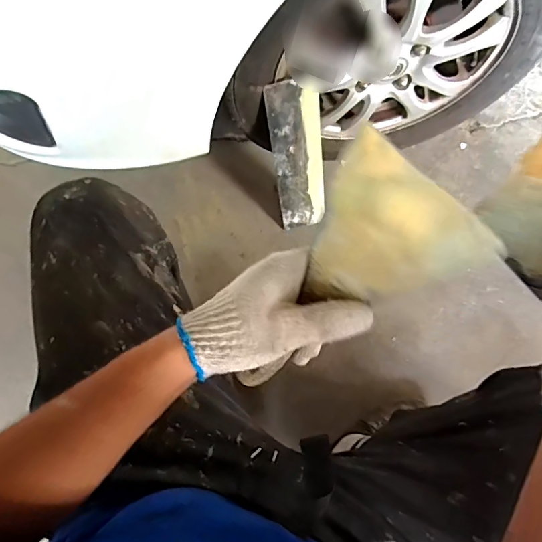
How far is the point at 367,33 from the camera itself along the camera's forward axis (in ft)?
2.185

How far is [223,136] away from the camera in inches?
39.48

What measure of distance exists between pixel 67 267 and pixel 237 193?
1.863 feet

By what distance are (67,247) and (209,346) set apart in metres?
0.243

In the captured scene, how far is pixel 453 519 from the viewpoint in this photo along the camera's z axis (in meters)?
0.413

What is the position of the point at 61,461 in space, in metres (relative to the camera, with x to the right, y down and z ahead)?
(-0.146, 0.133, 0.313)

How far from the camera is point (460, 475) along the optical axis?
16.93 inches

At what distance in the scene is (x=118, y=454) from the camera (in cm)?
33.8

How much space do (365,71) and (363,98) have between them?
0.219ft

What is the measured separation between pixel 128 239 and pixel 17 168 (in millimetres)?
707

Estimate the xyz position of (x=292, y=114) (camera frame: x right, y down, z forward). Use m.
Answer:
(0.036, -0.260, 0.743)

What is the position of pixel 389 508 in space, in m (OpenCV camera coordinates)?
(0.113, 0.228, 0.430)

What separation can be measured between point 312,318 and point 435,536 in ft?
0.902

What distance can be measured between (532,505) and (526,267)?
146 mm

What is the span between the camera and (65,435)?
0.312 meters

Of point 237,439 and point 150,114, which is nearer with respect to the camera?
point 237,439

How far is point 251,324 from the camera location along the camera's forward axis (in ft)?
0.984

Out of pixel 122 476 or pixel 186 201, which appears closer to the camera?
pixel 122 476

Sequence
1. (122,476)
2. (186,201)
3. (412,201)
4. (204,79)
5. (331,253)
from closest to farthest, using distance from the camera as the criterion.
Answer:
(412,201)
(331,253)
(122,476)
(204,79)
(186,201)

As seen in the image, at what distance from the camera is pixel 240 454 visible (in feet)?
1.473

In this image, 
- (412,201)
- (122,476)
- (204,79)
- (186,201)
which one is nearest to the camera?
(412,201)

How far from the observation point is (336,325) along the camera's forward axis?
29.8 centimetres

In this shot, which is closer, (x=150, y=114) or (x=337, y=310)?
(x=337, y=310)
